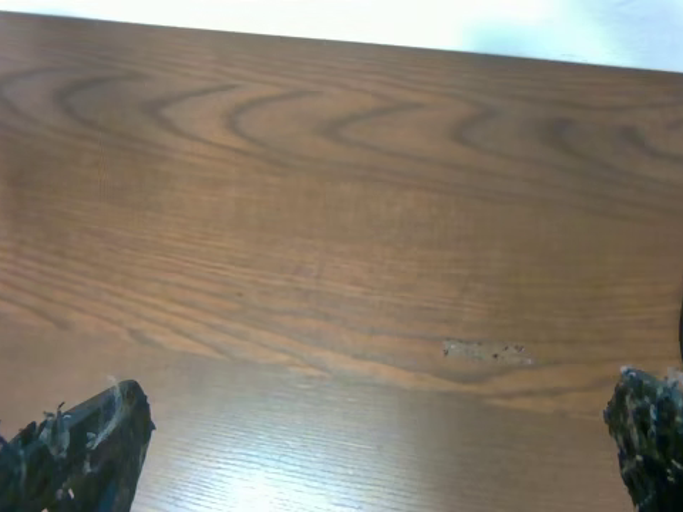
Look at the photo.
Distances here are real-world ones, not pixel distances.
point [60, 201] ↔ point [2, 467] distance: 0.522 m
point [329, 430] camera distance: 0.430 m
d(point [329, 430], point [278, 171]): 0.261 m
depth at point [475, 46]: 0.471 m
measured depth of point [60, 201]: 0.511 m
point [278, 171] depth value: 0.484 m
further back: point [275, 88] or point [598, 342]: Point [275, 88]
real distance point [275, 88] to point [475, 46]: 0.217 m
